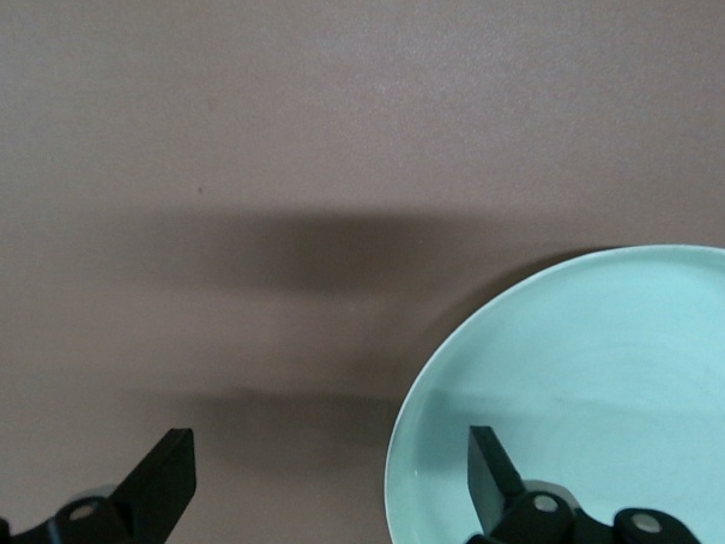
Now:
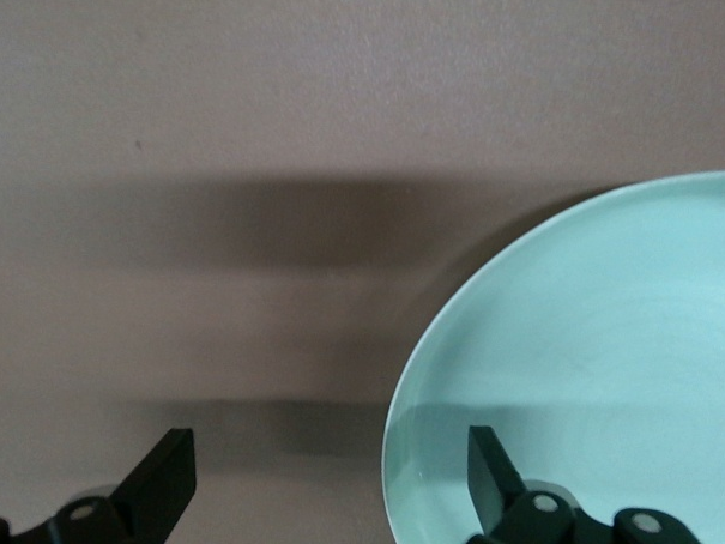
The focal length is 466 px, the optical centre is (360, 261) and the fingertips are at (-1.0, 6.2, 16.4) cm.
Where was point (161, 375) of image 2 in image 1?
[186, 379]
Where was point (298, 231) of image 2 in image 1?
[325, 267]
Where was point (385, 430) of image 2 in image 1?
[390, 439]
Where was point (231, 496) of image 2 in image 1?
[236, 488]
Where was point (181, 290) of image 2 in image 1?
[215, 308]
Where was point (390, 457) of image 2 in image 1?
[393, 461]
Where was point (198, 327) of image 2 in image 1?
[226, 340]
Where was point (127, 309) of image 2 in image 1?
[164, 322]
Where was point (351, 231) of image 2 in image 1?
[371, 270]
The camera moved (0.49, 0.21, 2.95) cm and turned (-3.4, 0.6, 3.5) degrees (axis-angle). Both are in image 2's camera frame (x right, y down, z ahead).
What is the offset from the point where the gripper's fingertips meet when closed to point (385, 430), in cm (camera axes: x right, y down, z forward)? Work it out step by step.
Match in image 1: (390, 439)
Lens distortion: small
Without the rotation = (390, 439) rotated by (3.4, -0.6, -3.5) degrees = (394, 406)
Parallax in y = 406 - 430 = -24 px
Pixels from centre = 406 - 261 = 145 px
Depth = (focal length × move down - pixels from centre × move ahead) / parallax = (466 × 0.21 - 145 × 2.95) / (-24) = (97.86 - 427.75) / (-24) = -329.89 / (-24) = 13.7 cm
Right of the camera = (x - centre x) × depth / focal length = (385 - 360) × 13.7 / 466 = 0.7 cm
Down from the camera = (y - centre y) × depth / focal length = (430 - 261) × 13.7 / 466 = 5.0 cm
From the fingertips = (right, down, depth) - fingertips = (0.7, 5.0, 13.7) - (-1.0, 6.2, 16.4) = (1.7, -1.2, -2.7) cm
Between the fingers? maybe
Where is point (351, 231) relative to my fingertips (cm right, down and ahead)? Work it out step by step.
Match in image 1: (371, 270)
Lens distortion: small
Without the rotation = (371, 270) rotated by (3.4, -0.6, -3.5) degrees = (366, 242)
Parallax in x = 366 - 351 = 15 px
Pixels from centre = 366 - 360 = 6 px
Depth = (focal length × move right - pixels from centre × move ahead) / parallax = (466 × 0.49 - 6 × 2.95) / 15 = (228.34 - 17.7) / 15 = 210.64 / 15 = 14.0 cm
Right of the camera = (x - centre x) × depth / focal length = (351 - 360) × 14.0 / 466 = -0.3 cm
Down from the camera = (y - centre y) × depth / focal length = (231 - 261) × 14.0 / 466 = -0.9 cm
From the fingertips = (right, down, depth) - fingertips = (-0.3, -0.9, 14.0) - (-1.0, 6.2, 16.4) = (0.7, -7.1, -2.4) cm
Between the fingers? no
